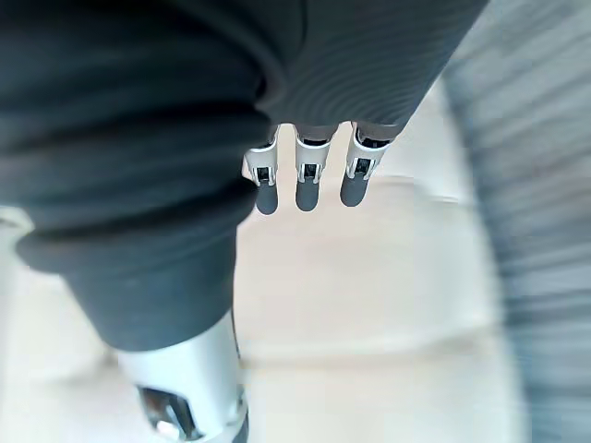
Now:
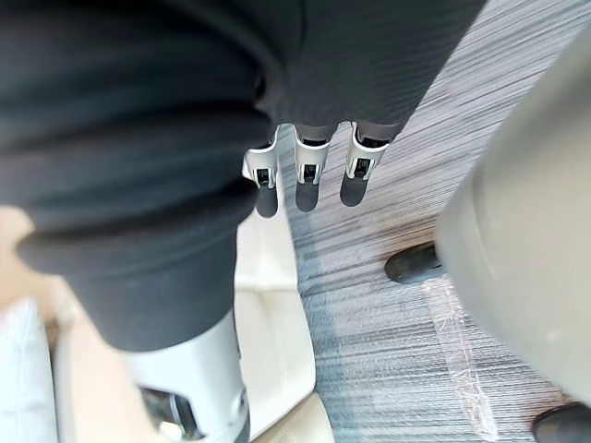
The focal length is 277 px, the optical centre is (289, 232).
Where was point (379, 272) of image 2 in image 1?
out of view
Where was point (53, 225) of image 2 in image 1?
on the gripper
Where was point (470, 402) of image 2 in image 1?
out of view
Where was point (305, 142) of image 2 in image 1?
on the gripper
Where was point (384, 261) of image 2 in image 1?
out of view
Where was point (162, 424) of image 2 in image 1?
on the gripper
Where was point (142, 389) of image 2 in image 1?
on the gripper
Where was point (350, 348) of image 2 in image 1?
out of view
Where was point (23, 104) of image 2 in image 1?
on the gripper
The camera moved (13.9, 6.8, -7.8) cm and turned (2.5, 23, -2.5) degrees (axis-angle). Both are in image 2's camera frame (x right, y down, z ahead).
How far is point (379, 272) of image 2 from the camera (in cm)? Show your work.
In image 1: out of view, so can't triangulate
Depth by eye ~ 57.4 cm
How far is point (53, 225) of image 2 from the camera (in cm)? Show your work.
In image 1: it moves with the camera, so can't triangulate
Depth by eye ~ 4.8 cm
